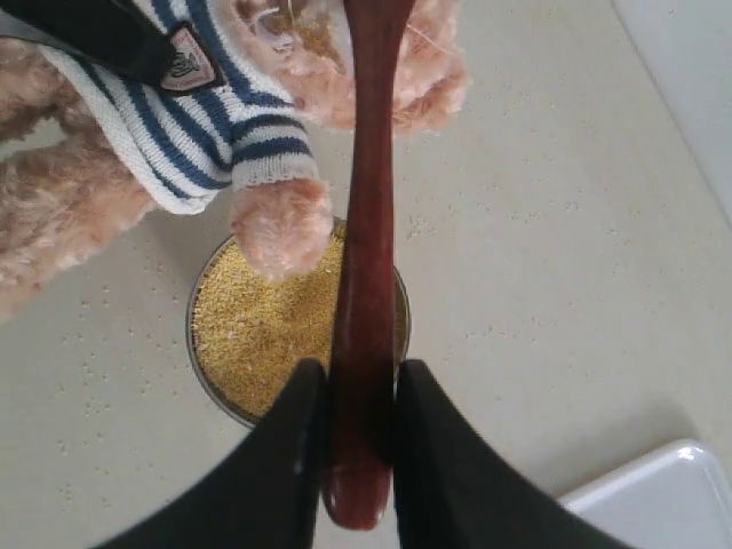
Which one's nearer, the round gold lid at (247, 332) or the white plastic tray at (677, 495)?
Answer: The round gold lid.
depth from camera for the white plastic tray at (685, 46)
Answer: 19.1 inches.
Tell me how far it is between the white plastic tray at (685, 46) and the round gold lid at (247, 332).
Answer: 17.1 inches.
